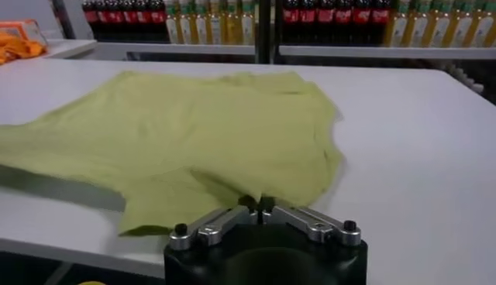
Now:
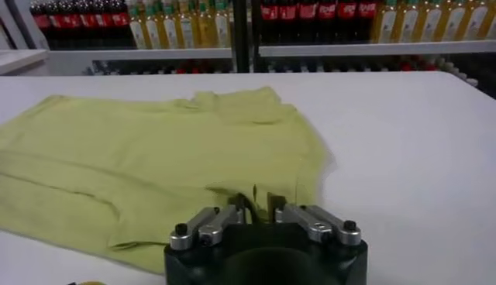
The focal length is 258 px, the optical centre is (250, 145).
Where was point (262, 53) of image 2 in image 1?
[282, 51]
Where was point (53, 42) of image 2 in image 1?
[98, 35]
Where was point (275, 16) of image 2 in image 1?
[295, 19]
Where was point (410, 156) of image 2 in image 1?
[393, 126]
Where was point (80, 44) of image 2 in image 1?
[121, 37]
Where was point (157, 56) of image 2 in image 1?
[187, 51]
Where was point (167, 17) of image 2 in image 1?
[199, 16]
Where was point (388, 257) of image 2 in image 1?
[364, 180]
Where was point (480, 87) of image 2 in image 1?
[485, 91]
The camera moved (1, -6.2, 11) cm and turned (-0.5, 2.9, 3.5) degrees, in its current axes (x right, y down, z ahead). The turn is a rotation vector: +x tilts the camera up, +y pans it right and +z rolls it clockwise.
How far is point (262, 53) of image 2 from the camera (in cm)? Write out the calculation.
Match in image 1: (282, 51)
Lens distortion: small
Corrected for the turn = (282, 51) rotated by (0.5, -2.9, -3.5) degrees = (263, 47)
Disparity in y = 47 - 53 = -6 px, too small to triangulate
Estimated depth ≈ 101.1 cm
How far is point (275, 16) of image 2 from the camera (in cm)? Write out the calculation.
Match in image 1: (295, 19)
Lens distortion: small
Corrected for the turn = (295, 19) rotated by (0.5, -2.9, -3.5) degrees = (274, 15)
Disparity in x = 274 - 275 = -1 px, too small to triangulate
Estimated depth ≈ 97.0 cm
